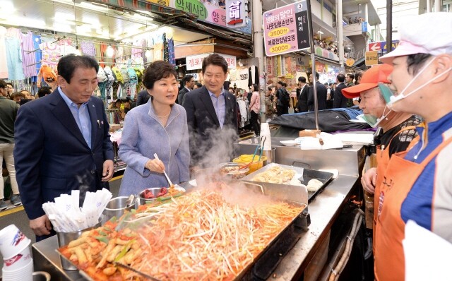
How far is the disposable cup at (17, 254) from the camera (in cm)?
122.1
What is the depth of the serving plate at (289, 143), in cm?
338.9
